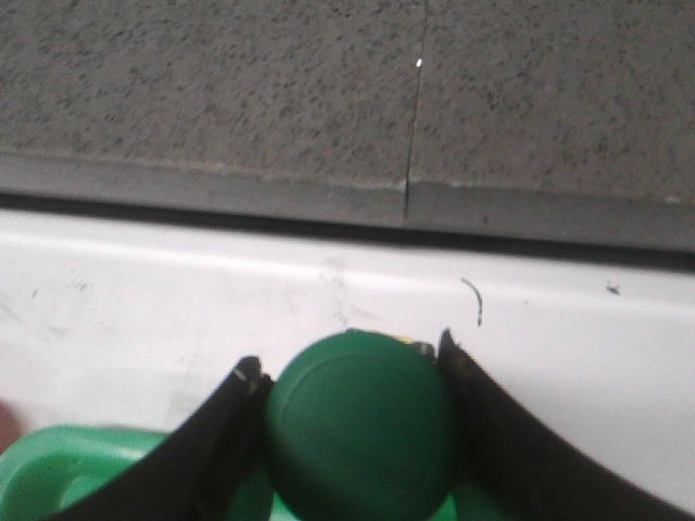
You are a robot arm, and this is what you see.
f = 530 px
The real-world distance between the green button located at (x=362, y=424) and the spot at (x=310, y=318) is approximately 200 mm.
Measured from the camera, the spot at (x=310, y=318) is 291 mm away.
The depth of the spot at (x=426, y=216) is 239 mm.
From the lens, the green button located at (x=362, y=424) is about 93 mm away.
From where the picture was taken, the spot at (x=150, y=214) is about 322 mm away.
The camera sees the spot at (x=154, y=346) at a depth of 291 mm.
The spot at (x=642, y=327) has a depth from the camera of 275 mm.
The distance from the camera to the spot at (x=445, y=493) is 91 mm.
